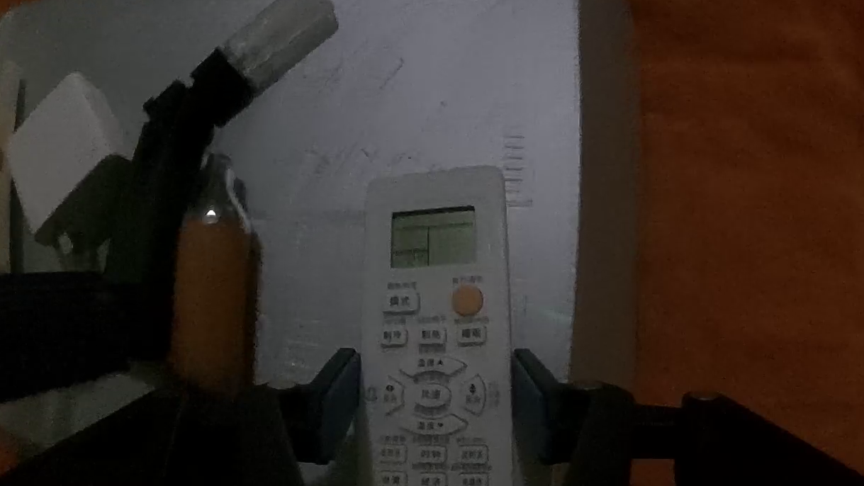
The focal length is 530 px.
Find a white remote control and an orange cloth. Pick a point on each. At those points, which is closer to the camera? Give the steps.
White remote control: at (434, 304), depth ≈ 13.7 cm
Orange cloth: at (816, 3), depth ≈ 20.2 cm
Comparison: 13.7 < 20.2
Closer to the camera: white remote control
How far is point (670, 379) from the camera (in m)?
0.176
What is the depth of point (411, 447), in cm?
12.9
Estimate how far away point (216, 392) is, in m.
0.151
